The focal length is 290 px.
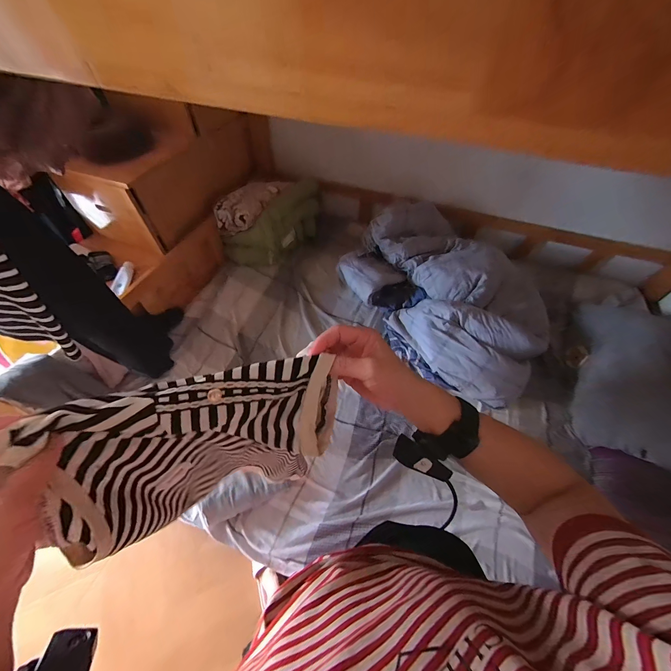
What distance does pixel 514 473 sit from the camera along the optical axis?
1.051 ft

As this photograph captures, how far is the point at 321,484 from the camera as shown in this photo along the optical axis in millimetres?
892

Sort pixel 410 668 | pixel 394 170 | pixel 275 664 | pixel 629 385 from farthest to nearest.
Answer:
pixel 394 170, pixel 629 385, pixel 275 664, pixel 410 668

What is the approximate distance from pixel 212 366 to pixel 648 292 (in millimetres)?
1955

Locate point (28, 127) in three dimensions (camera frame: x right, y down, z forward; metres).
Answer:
(-0.702, -0.475, 0.667)

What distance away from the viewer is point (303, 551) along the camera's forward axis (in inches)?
31.26

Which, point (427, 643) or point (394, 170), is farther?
point (394, 170)

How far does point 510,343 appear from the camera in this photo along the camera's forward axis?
105.0cm

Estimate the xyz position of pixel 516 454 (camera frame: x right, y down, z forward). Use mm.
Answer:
(199, 131, 321)

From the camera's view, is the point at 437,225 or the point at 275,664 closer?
the point at 275,664

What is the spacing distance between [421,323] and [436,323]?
0.184ft

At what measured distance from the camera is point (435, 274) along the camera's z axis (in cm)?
122.0

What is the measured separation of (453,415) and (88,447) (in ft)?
1.130

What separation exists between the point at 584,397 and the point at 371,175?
1737 millimetres

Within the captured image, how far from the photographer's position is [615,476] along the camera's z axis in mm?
867

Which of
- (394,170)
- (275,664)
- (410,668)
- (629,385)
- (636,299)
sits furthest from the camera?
(394,170)

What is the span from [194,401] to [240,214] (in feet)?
3.943

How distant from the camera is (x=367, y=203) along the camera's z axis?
158.0 cm

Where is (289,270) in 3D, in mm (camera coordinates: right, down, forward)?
(-222, -313, 1409)

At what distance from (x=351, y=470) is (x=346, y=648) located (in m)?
0.704

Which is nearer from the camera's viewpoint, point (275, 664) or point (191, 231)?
point (275, 664)

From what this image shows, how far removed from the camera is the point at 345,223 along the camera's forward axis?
173.4 centimetres

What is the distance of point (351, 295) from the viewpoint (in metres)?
1.374
